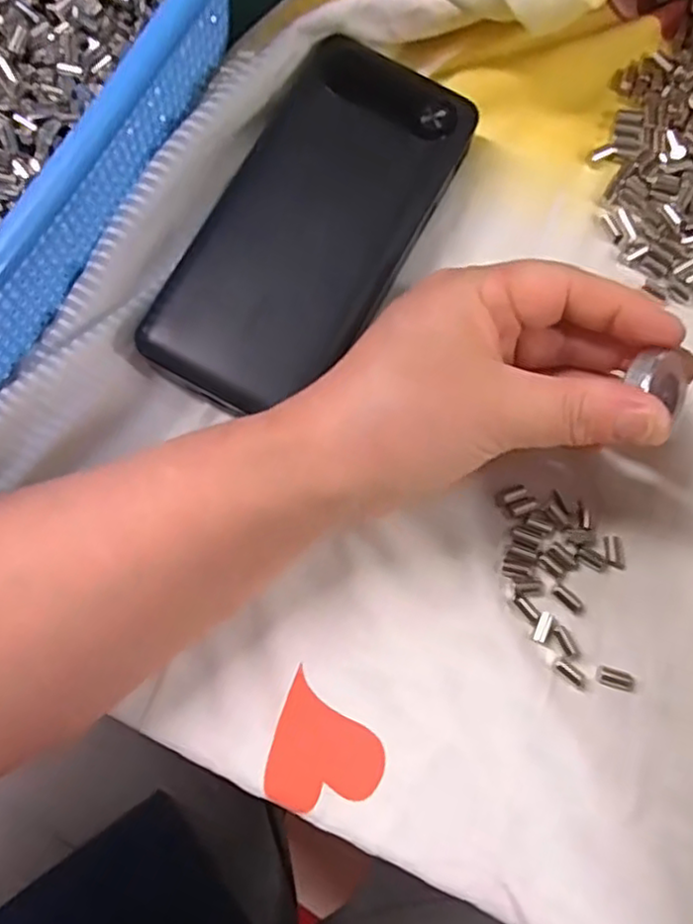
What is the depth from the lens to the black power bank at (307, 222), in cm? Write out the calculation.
Opposite edges: (414, 71), (210, 401)
Actual size across the view ≈ 15.4 cm
Size in pixels = √((414 − 210)² + (401 − 71)²) = 388 px
Focal length ≈ 670 px
Distance from the camera = focal length × actual size / size in pixels = 670 × 15.4 / 388 = 26.6 cm
